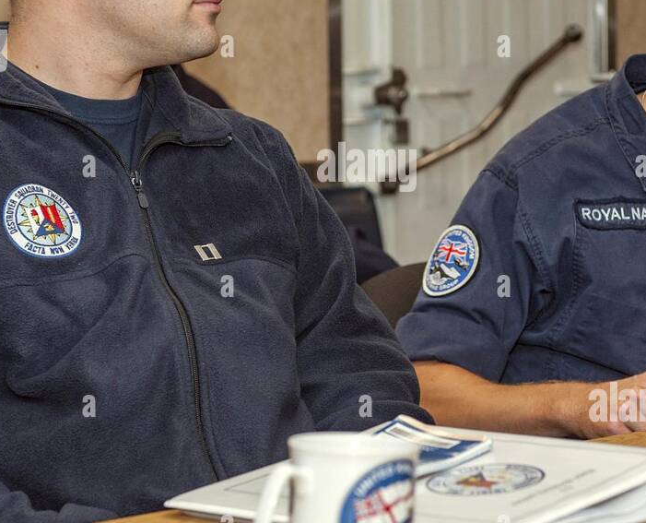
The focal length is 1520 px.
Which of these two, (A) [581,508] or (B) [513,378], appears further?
(B) [513,378]

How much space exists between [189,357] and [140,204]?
6.7 inches

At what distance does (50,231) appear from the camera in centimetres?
153

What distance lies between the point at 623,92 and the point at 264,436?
854mm

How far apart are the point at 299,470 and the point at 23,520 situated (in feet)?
1.75

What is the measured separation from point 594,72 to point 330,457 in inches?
174

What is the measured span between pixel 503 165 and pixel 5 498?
972 millimetres

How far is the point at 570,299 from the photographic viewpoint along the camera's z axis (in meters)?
2.09

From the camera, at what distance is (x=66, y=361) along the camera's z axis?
4.91 ft

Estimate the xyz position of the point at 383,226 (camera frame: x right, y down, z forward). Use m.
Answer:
(0.18, -0.10, 4.52)

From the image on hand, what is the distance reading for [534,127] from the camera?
7.05 ft

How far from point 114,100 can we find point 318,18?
2.69 metres

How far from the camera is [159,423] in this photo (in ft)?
5.07

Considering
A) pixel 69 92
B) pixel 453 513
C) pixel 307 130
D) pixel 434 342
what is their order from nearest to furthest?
pixel 453 513 < pixel 69 92 < pixel 434 342 < pixel 307 130

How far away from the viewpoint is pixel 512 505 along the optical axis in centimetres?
108

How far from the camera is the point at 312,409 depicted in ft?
5.75

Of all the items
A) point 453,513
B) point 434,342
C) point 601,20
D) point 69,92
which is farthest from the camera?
point 601,20

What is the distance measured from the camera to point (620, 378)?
6.72ft

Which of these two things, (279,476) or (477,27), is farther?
(477,27)

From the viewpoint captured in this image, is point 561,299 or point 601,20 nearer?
point 561,299

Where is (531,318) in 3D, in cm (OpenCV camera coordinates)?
(29, 8, 211)

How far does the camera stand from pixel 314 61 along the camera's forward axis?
4.36m

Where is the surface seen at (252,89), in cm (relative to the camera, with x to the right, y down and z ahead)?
(-19, -47, 422)
